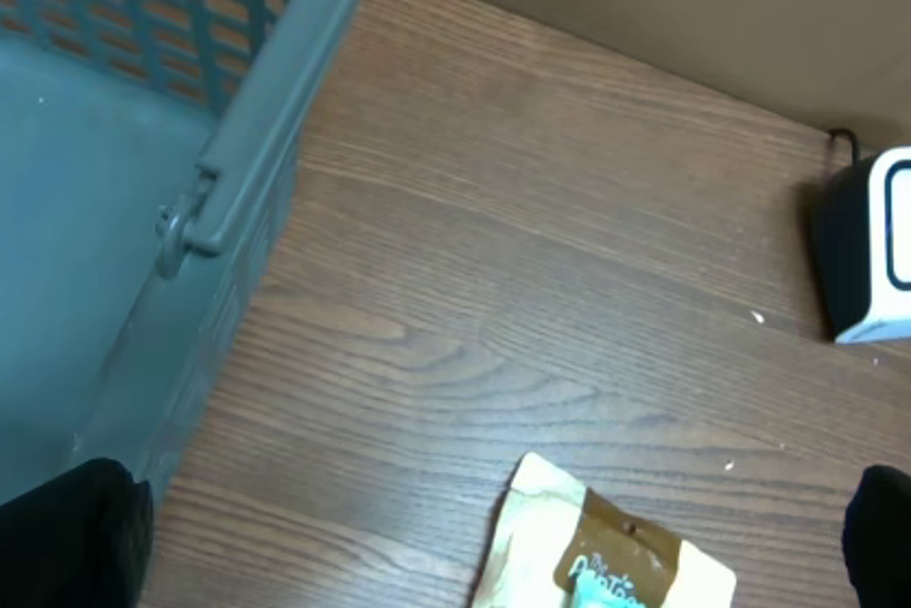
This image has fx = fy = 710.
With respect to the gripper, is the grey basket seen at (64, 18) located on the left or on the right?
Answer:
left
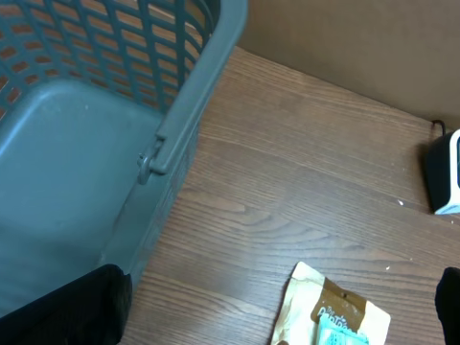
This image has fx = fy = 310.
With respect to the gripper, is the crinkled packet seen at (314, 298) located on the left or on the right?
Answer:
right
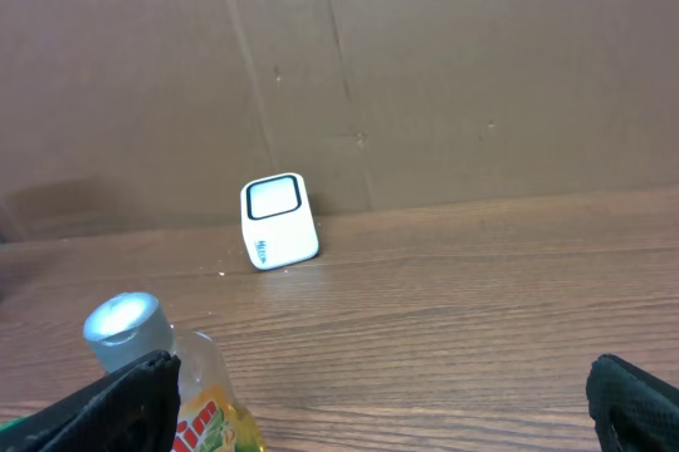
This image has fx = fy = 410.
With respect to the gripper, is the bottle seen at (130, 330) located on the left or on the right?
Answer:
left
